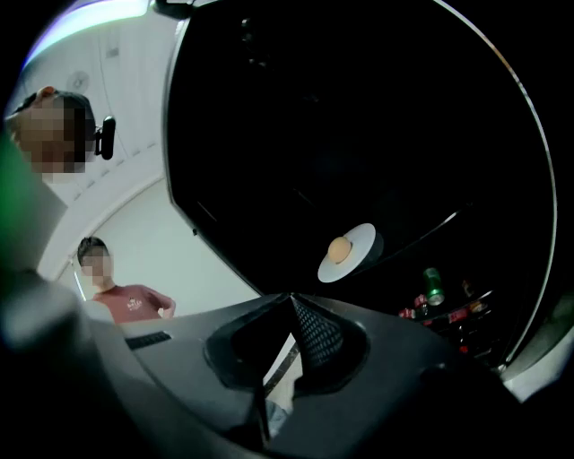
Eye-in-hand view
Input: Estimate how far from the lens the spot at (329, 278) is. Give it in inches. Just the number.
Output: 9.6
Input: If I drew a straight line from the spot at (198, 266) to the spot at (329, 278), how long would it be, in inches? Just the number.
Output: 51.8
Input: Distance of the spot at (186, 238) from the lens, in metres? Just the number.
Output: 1.168
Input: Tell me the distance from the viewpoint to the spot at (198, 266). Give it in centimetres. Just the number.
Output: 112.5
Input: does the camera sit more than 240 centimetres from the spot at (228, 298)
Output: no
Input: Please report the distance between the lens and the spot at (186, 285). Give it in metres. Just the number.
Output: 1.013
